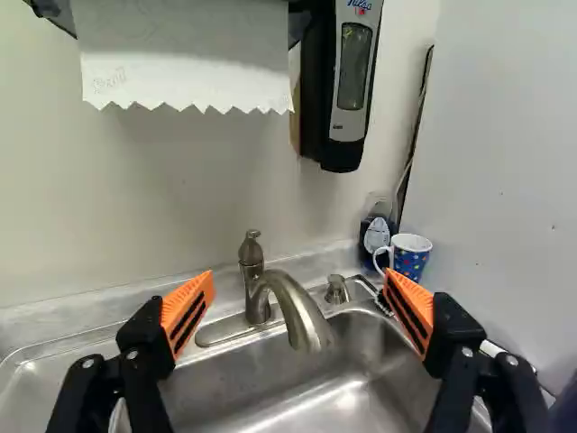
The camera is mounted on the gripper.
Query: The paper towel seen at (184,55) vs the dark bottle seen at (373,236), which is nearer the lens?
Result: The paper towel is closest.
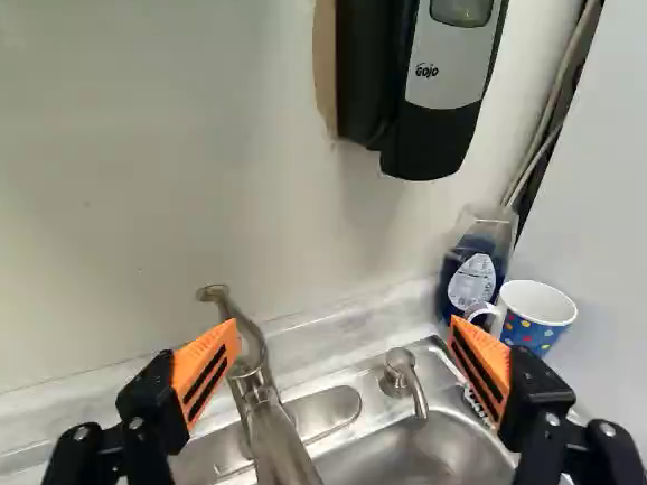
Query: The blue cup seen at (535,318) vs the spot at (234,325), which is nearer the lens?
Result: The spot at (234,325) is closest.
